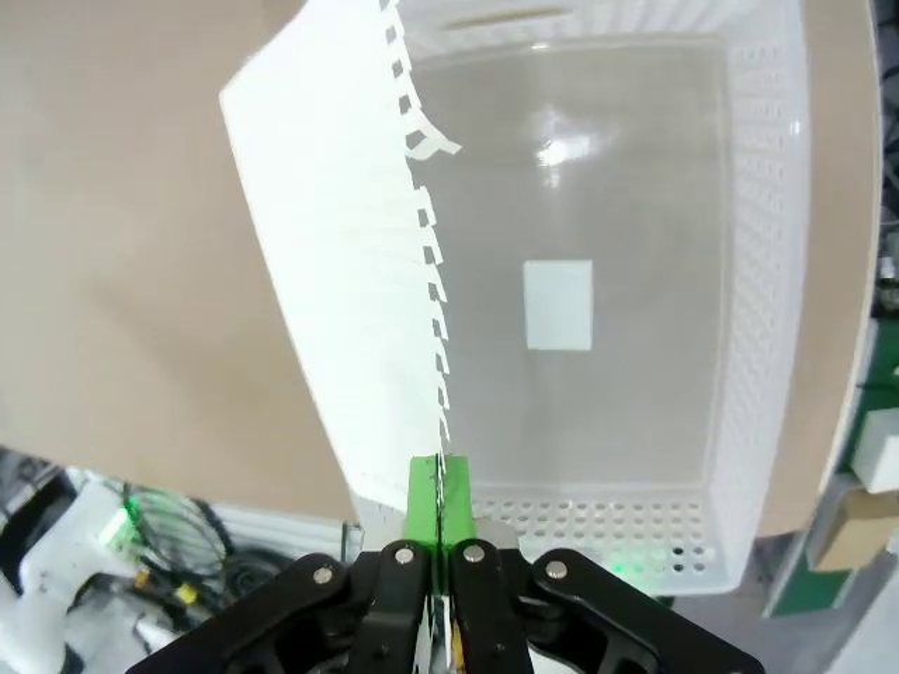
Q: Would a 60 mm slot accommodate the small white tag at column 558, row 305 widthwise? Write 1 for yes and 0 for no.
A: 1
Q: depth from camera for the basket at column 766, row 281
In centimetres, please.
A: Maybe 18.5 cm.
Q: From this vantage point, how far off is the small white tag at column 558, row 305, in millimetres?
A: Close to 264 mm.
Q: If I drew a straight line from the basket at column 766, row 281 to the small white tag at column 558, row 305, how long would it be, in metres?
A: Estimated: 0.110 m.
